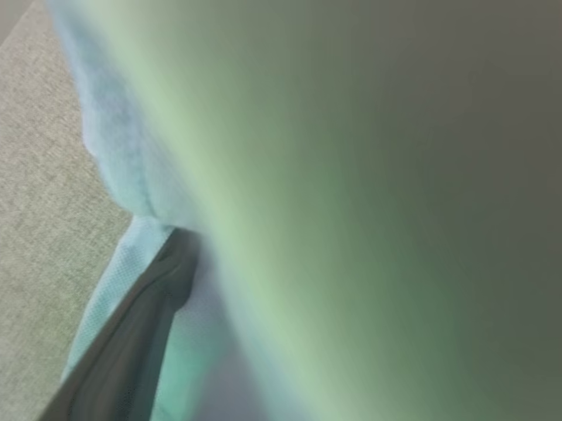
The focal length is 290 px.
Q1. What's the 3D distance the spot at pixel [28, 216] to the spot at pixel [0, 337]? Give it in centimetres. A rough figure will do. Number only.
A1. 4

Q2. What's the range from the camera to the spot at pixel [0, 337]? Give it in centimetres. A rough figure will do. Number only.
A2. 9

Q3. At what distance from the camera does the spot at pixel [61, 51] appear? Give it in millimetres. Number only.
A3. 90

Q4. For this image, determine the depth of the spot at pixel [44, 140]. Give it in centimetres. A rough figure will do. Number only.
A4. 9

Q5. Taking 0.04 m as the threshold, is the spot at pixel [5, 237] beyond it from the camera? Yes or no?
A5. yes

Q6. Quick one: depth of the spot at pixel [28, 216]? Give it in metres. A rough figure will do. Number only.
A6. 0.09

